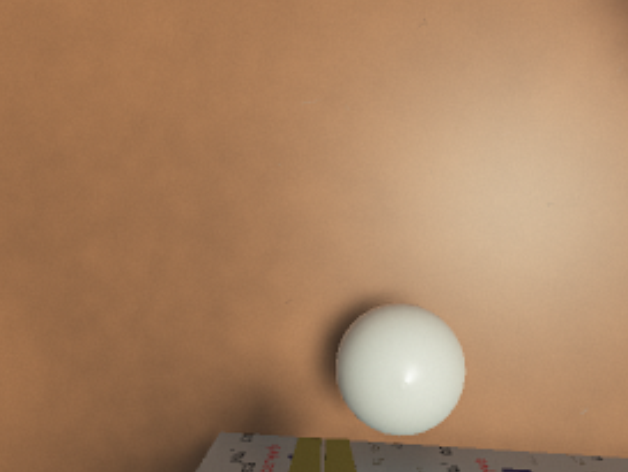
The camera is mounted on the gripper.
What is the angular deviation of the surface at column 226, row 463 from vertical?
0°
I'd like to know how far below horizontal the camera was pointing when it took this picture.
86°
